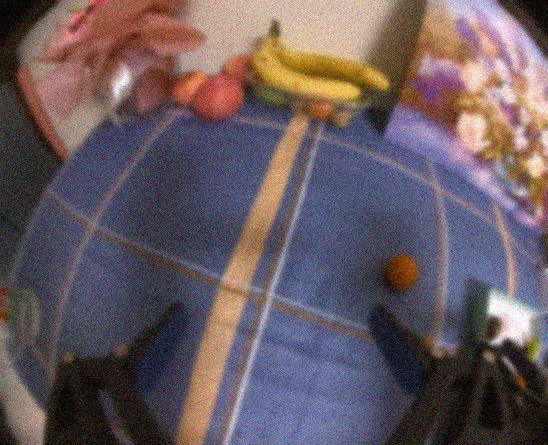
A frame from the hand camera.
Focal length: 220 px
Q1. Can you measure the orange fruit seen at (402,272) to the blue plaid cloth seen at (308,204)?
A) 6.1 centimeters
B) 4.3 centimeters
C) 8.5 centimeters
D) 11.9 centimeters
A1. D

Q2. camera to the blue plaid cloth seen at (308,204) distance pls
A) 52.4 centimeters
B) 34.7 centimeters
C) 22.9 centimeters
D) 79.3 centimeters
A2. C

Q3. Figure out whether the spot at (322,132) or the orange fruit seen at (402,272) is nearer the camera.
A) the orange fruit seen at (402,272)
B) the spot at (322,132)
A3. A

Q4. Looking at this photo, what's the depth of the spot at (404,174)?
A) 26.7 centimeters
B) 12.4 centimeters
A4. A

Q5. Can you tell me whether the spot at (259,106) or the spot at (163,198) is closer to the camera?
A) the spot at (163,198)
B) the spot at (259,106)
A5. A

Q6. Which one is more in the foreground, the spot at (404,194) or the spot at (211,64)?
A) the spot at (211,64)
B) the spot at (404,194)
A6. B

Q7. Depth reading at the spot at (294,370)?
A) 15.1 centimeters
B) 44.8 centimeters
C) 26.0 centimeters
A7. A

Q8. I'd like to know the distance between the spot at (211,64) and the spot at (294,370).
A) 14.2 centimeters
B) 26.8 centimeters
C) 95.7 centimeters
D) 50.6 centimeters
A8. D

